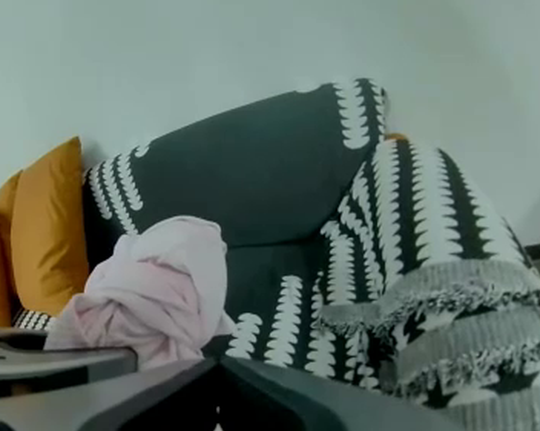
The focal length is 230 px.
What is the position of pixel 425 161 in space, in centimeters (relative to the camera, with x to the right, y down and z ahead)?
(23.2, -8.2, 32.5)

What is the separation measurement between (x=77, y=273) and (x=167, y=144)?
43.7 cm

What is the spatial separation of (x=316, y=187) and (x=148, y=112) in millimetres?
435

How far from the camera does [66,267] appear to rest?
45.7 cm

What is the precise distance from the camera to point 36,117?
0.474 meters

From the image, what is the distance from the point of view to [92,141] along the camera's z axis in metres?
0.540

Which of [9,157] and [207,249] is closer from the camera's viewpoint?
[207,249]

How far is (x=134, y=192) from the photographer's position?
54.3 cm

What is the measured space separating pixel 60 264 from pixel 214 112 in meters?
0.557

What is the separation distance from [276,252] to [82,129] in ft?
2.117

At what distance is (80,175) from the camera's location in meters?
0.524

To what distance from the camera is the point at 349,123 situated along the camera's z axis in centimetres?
42.4

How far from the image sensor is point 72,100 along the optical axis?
1.514 feet

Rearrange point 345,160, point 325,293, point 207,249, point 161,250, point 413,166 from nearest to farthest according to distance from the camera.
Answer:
point 161,250 < point 207,249 < point 413,166 < point 325,293 < point 345,160

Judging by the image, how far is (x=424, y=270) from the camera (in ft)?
0.728

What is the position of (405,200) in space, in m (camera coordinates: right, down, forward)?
(0.182, -0.023, 0.301)

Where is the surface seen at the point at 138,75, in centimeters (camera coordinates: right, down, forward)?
(-28.6, -33.4, 44.3)

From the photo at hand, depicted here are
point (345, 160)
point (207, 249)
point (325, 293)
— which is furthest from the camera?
point (345, 160)

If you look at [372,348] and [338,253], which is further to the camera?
[338,253]

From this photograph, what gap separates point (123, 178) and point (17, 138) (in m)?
0.524

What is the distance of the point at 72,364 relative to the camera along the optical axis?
8.2cm

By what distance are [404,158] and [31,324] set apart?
1115 millimetres

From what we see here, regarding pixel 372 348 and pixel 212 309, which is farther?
pixel 372 348
